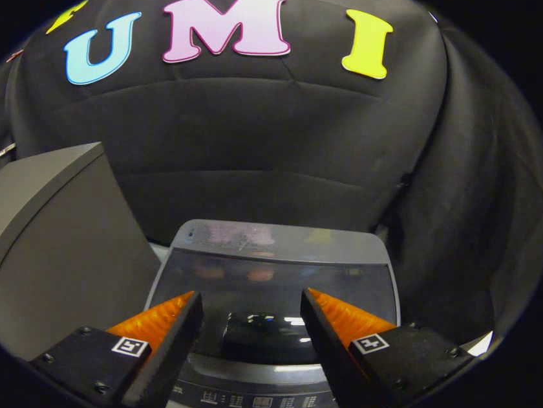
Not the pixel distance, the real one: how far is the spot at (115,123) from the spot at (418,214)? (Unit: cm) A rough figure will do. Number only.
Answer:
126
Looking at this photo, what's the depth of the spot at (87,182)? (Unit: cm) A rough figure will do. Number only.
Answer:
17
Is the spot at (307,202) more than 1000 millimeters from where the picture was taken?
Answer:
no
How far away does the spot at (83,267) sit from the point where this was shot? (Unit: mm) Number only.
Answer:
159
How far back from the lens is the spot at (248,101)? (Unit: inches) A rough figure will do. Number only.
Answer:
22
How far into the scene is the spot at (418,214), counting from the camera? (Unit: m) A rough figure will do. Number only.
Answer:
0.77
